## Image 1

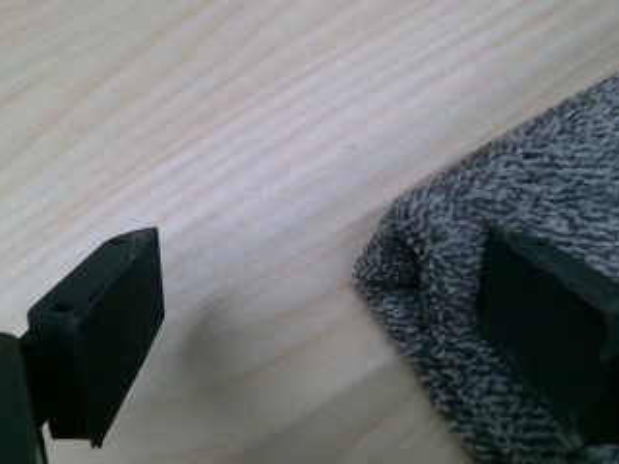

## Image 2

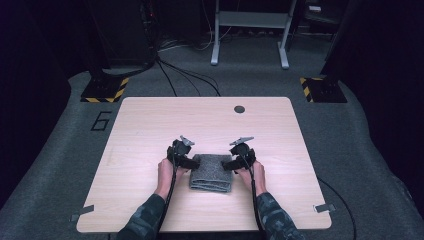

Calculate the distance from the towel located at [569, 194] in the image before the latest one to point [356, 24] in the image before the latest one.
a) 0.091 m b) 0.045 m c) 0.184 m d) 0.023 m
a
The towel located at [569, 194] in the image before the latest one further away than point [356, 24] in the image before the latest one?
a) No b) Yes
a
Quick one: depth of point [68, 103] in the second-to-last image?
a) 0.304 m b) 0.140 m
b
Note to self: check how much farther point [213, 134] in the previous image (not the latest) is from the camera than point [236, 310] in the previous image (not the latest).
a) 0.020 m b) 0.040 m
a
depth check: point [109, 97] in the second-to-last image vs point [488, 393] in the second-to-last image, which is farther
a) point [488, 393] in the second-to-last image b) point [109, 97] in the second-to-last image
b
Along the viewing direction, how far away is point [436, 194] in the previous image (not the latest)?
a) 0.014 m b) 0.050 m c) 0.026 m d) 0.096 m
d
